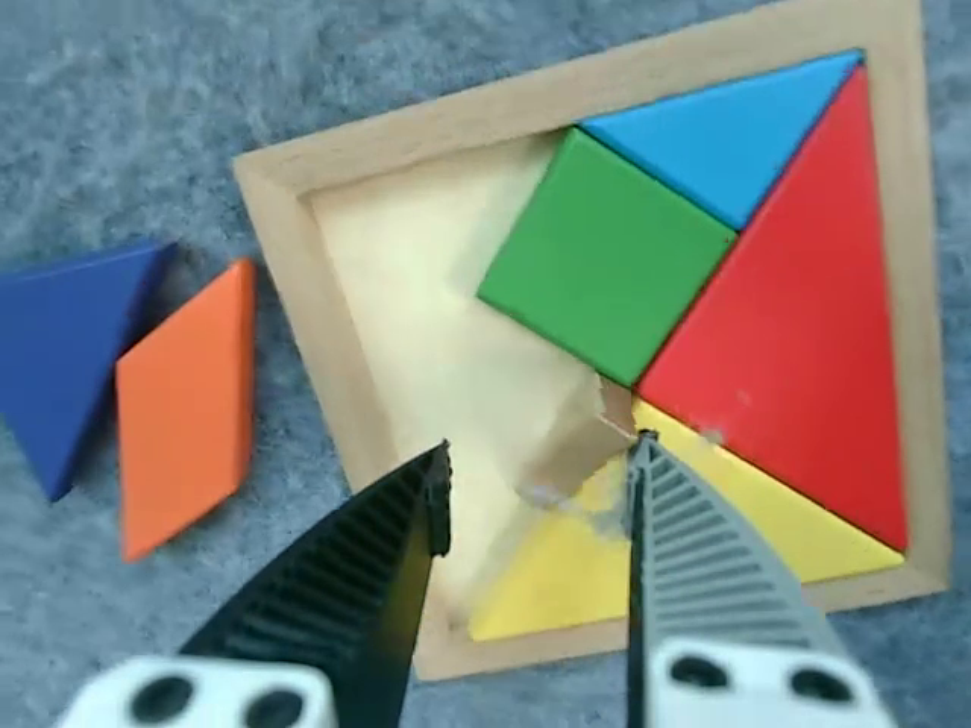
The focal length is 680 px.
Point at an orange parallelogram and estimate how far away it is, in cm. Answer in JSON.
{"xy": [185, 402], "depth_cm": 13.8}
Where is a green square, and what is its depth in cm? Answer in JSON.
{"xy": [607, 258], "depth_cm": 12.4}
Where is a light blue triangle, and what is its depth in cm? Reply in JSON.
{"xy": [729, 131], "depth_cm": 11.7}
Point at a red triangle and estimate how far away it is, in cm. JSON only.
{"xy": [789, 332], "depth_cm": 12.7}
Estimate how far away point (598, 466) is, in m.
0.133
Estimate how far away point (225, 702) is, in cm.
7.1
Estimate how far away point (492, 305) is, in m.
0.129
